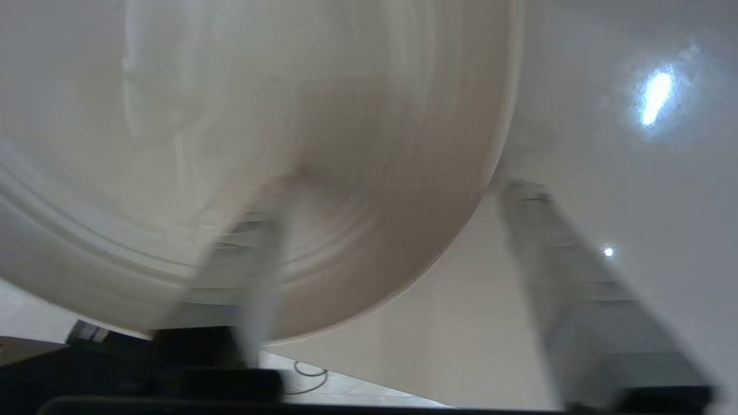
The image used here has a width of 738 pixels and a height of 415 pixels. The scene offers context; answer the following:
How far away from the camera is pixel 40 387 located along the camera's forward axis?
358 mm

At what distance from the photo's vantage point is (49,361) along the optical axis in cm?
37.2
